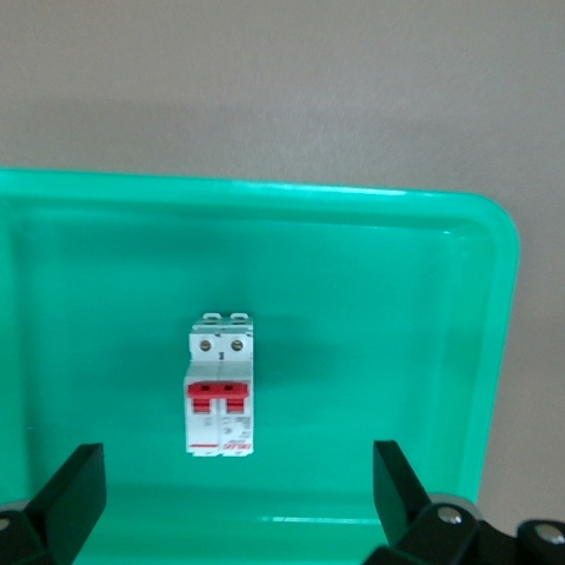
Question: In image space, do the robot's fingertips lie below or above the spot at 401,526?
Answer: above

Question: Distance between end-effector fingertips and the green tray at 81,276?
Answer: 0.176 m

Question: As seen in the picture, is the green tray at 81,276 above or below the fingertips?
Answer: above

